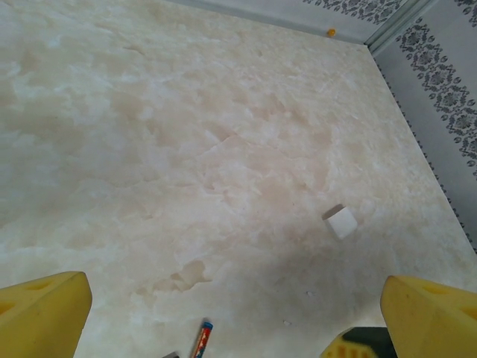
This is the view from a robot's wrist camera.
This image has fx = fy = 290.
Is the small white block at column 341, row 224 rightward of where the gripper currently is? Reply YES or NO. YES.
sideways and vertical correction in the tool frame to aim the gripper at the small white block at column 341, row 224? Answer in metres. 0.158 right and 0.176 down
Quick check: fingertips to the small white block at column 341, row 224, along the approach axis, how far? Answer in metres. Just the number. 0.296
